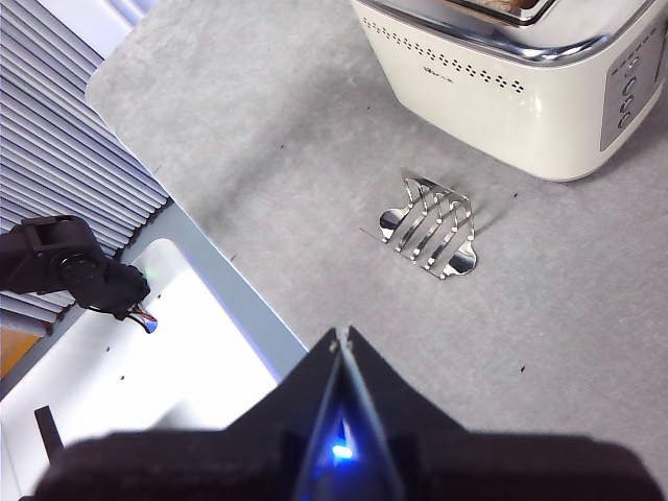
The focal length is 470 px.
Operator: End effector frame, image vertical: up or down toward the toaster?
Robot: Up.
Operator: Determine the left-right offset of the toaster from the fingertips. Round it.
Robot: 13 centimetres right.
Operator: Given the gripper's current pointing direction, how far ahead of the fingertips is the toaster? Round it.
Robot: 23 centimetres.
